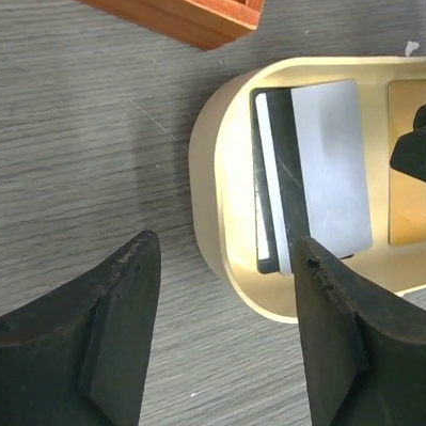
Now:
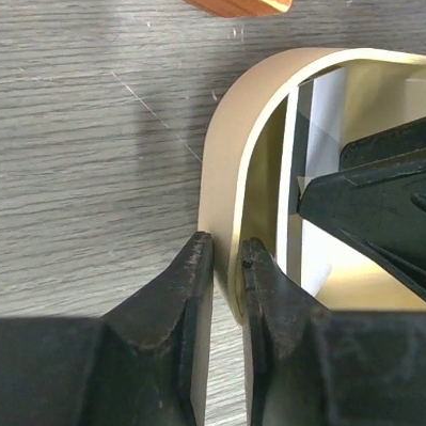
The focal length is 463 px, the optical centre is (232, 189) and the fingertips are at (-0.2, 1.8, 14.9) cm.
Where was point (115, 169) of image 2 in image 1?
[138, 176]
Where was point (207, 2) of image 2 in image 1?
[197, 36]
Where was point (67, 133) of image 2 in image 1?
[98, 150]
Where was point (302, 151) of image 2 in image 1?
[289, 145]
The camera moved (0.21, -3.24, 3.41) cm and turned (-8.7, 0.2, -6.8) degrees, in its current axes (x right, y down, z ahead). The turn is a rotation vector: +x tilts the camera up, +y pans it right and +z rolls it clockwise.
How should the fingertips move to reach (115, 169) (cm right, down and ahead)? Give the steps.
Match in image 1: (138, 176)
Lens distortion: small
Corrected for the turn = (138, 176) rotated by (8.7, -0.2, 6.8) degrees = (141, 93)
Parallax in y = 93 − 169 = -76 px
Pixels from centre = 93 − 189 = -96 px
Depth = (focal length × move down − pixels from centre × move ahead) ÷ parallax = (463 × (-3.24) − (-96) × 3.41) ÷ (-76) = (-1500.12 − (-327.36)) ÷ (-76) = -1172.76 ÷ (-76) = 15.4 cm
Right of the camera = (x − centre x) × depth ÷ focal length = (115 − 232) × 15.4 ÷ 463 = -3.9 cm
Down from the camera = (y − centre y) × depth ÷ focal length = (169 − 189) × 15.4 ÷ 463 = -0.7 cm
From the fingertips = (right, down, depth) − fingertips = (-3.9, -0.7, 15.4) − (-0.2, 1.8, 14.9) = (-3.7, -2.5, 0.5) cm
Between the fingers? no
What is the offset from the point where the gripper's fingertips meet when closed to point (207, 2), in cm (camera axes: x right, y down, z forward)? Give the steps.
Match in image 1: (197, 36)
Lens distortion: small
Corrected for the turn = (197, 36) rotated by (8.7, -0.2, 6.8) degrees = (217, -50)
Parallax in y = -50 − 2 = -52 px
Pixels from centre = -50 − 189 = -239 px
Depth = (focal length × move down − pixels from centre × move ahead) ÷ parallax = (463 × (-3.24) − (-239) × 3.41) ÷ (-52) = (-1500.12 − (-814.99)) ÷ (-52) = -685.13 ÷ (-52) = 13.2 cm
Right of the camera = (x − centre x) × depth ÷ focal length = (207 − 232) × 13.2 ÷ 463 = -0.7 cm
Down from the camera = (y − centre y) × depth ÷ focal length = (2 − 189) × 13.2 ÷ 463 = -5.3 cm
From the fingertips = (right, down, depth) − fingertips = (-0.7, -5.3, 13.2) − (-0.2, 1.8, 14.9) = (-0.5, -7.1, -1.7) cm
Between the fingers? no
